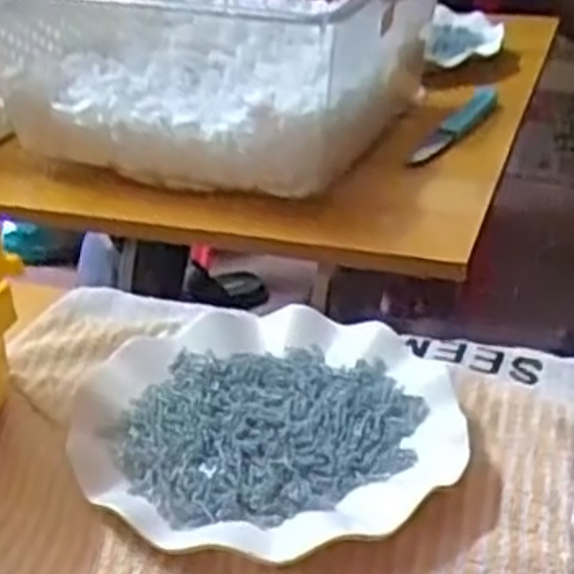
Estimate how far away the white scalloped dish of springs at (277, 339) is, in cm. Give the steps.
Endpoints: (67, 448), (468, 425)
Physical size ≈ 19.5 cm
Size in pixels = √((468 - 67)² + (448 - 425)²) = 402 px
Focal length ≈ 960 px
Depth = focal length · physical size / size in pixels = 960 · 19.5 / 402 = 46.6 cm
